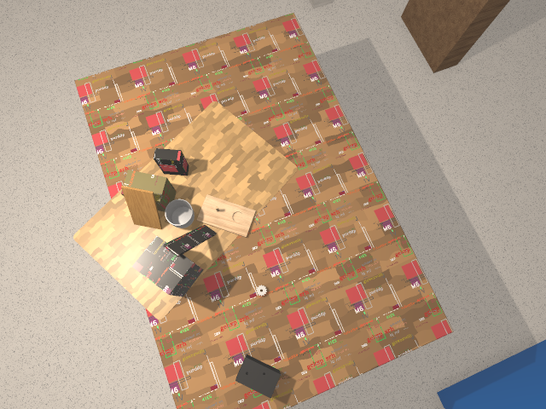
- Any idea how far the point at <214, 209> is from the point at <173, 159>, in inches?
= 7
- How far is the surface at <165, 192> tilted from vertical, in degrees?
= 2
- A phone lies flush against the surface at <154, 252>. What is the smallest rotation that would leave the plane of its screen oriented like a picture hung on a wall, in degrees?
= 90
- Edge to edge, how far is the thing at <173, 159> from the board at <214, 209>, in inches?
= 3
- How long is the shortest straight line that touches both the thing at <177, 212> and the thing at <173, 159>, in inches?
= 3
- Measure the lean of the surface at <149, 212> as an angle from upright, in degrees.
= 21
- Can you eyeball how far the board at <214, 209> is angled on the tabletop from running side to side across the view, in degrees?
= 18
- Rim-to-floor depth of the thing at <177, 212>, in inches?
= 2
